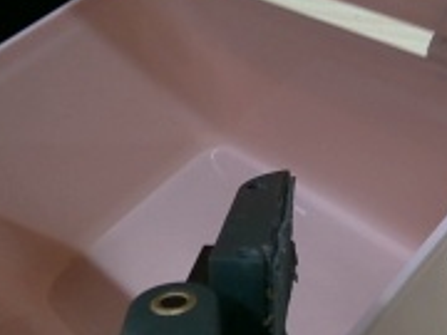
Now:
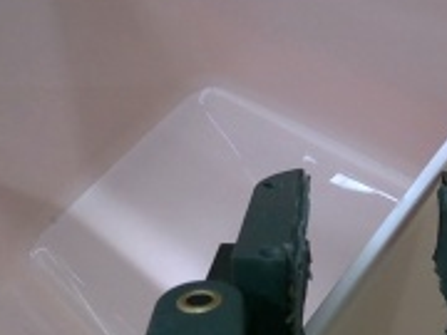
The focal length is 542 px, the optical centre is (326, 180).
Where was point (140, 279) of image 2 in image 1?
hidden
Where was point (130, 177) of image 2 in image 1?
[141, 222]
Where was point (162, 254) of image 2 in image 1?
hidden
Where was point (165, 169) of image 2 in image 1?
[173, 217]
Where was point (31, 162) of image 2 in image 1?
[53, 205]
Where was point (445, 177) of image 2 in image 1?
on the gripper
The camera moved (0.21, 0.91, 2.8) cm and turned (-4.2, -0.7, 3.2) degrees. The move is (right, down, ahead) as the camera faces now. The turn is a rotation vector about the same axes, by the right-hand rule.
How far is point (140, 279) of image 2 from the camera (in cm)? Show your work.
In image 1: hidden, so can't triangulate
Depth ≈ 25.7 cm
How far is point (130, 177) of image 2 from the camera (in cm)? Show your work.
In image 1: (141, 222)
Lens distortion: small
Without the rotation = (141, 222) rotated by (4.2, 0.7, -3.2) degrees = (151, 192)
Shift in x = 151 - 130 = 21 px
Pixels from centre = 151 - 326 = -175 px
Depth = (focal length * move right - pixels from centre * move ahead) / shift = (542 * 0.21 - (-175) * 2.8) / 21 = (113.82 - (-490)) / 21 = 603.82 / 21 = 28.8 cm
